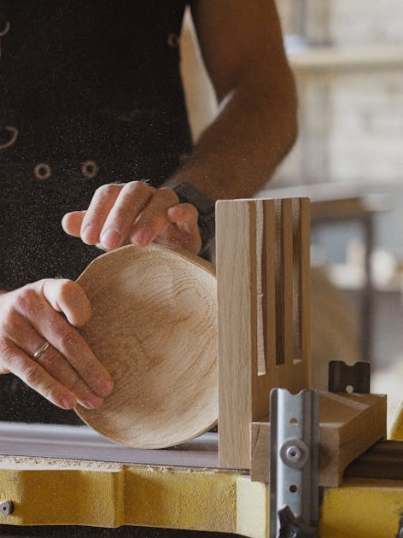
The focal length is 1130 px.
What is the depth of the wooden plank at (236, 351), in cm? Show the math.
Opposite edges: (236, 200), (236, 469)
Actual size ~ 22.9 cm
Size in the image = 469 - 200 = 269 px
Depth = focal length * actual size / size in the image = 1130 * 22.9 / 269 = 96.2 cm
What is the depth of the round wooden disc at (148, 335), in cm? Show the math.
Opposite edges: (148, 246), (147, 449)
Actual size ~ 20.0 cm
Size in the image = sqrt((148 - 147)**2 + (449 - 246)**2) = 203 px
Depth = focal length * actual size / size in the image = 1130 * 20.0 / 203 = 111.3 cm
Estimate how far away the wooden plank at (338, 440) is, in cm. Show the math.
Opposite edges: (250, 438), (385, 438)
Actual size ~ 11.2 cm
Size in the image = 385 - 250 = 135 px
Depth = focal length * actual size / size in the image = 1130 * 11.2 / 135 = 93.7 cm
